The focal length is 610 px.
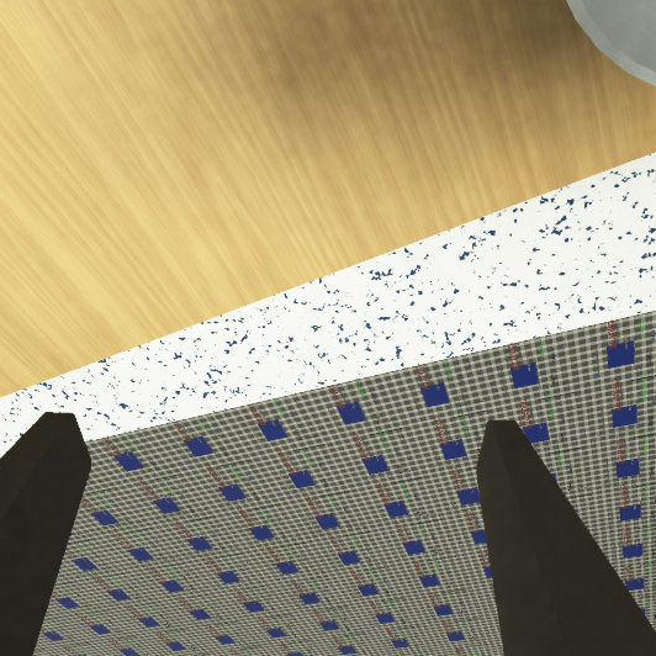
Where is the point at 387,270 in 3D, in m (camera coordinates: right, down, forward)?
(0.025, -0.024, 0.252)

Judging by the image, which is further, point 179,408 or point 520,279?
point 179,408

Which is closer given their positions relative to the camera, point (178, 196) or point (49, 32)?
point (49, 32)

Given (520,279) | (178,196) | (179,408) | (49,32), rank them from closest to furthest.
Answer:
1. (49,32)
2. (178,196)
3. (520,279)
4. (179,408)

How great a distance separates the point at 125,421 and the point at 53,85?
0.552 feet

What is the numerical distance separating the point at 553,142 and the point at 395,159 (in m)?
0.055

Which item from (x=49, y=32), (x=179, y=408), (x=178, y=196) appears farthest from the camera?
(x=179, y=408)

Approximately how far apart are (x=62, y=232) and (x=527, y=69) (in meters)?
0.182

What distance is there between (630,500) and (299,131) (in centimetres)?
196.3

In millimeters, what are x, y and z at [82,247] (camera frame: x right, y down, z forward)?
(-99, -33, 248)

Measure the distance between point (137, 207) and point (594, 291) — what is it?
0.188 metres

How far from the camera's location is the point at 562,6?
18.9 cm

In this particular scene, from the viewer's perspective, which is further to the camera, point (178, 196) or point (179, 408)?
point (179, 408)

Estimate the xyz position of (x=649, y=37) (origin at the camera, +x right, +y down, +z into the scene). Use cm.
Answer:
(9.0, -8.1, 17.2)

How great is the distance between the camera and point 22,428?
12.60 inches

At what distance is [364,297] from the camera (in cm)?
26.1

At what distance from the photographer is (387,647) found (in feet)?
8.279

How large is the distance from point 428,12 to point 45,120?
0.135 m

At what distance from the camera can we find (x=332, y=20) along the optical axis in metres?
0.193

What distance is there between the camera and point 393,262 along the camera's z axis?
9.81 inches

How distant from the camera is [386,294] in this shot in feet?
0.851

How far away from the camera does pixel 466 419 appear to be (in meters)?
1.641

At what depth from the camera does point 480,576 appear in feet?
7.043
